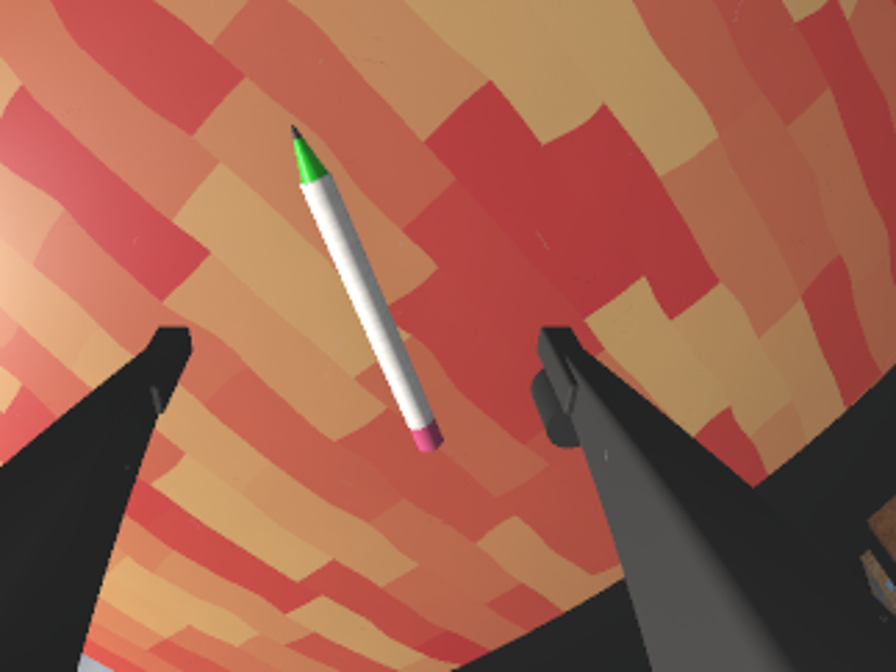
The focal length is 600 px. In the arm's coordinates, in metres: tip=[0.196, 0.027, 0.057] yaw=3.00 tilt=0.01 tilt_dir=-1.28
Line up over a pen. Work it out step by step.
Pen: pixel (364, 295)
Where the gripper would land: (365, 258)
Gap right in the picture ≈ 0.000 m
Gap up in the picture ≈ -0.011 m
Picture right, in the arm's axes = (cos(yaw), sin(yaw)) = (cos(3.00), sin(3.00)) = (-0.990, 0.141)
Picture up, in the arm's axes = (-sin(yaw), cos(yaw)) = (-0.141, -0.990)
Move = gap right × picture right + gap up × picture up = 0.000 × (-0.990, 0.141) + (-0.011) × (-0.141, -0.990) = (0.002, 0.011) m
New position = tip + move = (0.196, 0.027) + (0.002, 0.011) = (0.198, 0.038) m
Distance to move = √(0.002² + 0.011²) = 0.011 m
Lined up before the move (within 0.02 m)? 0.011 < 0.02, so yes
